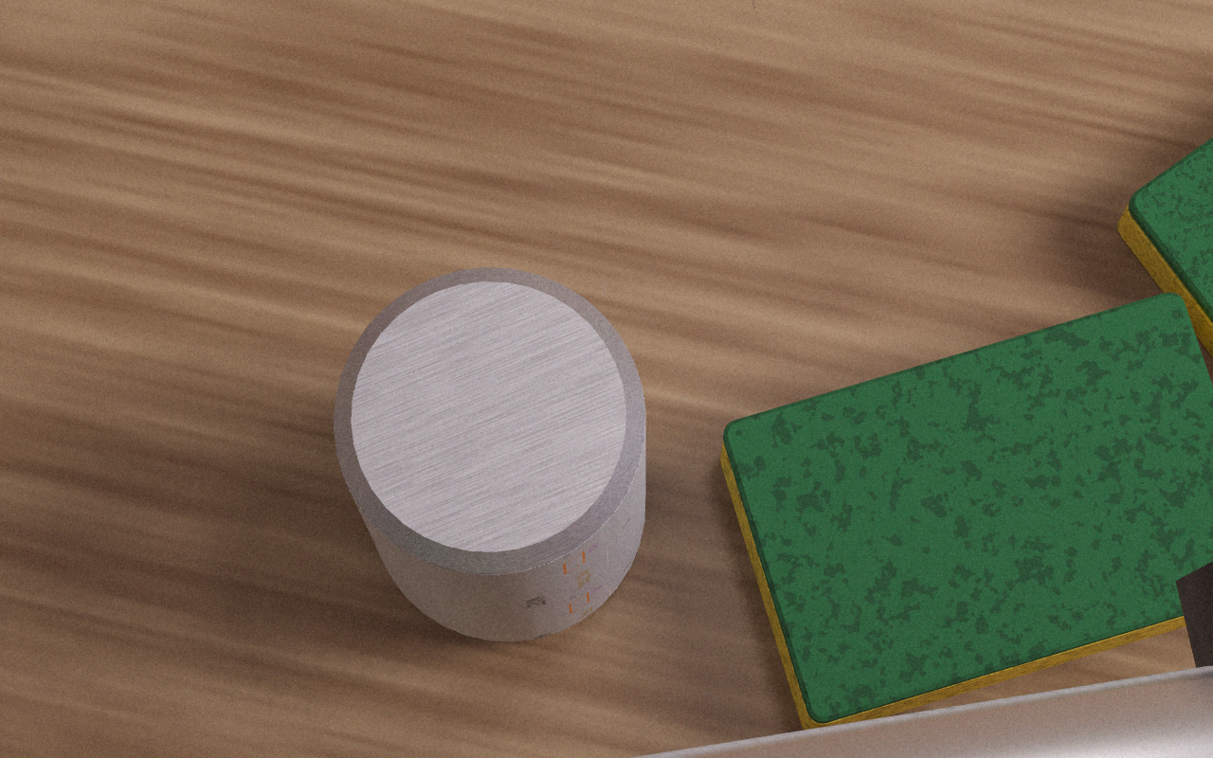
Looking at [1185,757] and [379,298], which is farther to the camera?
[379,298]

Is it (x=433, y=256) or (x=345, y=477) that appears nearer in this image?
(x=345, y=477)

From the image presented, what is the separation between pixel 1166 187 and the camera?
0.895m

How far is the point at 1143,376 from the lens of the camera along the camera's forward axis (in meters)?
0.876

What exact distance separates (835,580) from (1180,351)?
0.097 m

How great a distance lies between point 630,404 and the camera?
79.1 cm

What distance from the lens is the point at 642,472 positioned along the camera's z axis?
0.817 meters

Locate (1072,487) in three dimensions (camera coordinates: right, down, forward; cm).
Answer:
(10.8, 2.5, 87.1)

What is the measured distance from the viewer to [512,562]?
78.6 cm

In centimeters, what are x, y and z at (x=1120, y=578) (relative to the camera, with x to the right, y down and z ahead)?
(11.9, 4.6, 86.7)

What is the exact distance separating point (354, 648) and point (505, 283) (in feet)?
0.469

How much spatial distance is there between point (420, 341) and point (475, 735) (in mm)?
141

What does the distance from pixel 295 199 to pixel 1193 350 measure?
222mm

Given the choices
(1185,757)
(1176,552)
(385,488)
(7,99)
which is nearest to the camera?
(1185,757)

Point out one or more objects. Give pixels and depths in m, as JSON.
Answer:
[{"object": "sponge", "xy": [980, 511], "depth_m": 0.870}]

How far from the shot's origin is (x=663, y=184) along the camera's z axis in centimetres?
92.4

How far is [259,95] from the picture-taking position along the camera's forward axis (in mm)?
930

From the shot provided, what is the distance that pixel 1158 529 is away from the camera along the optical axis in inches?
34.21
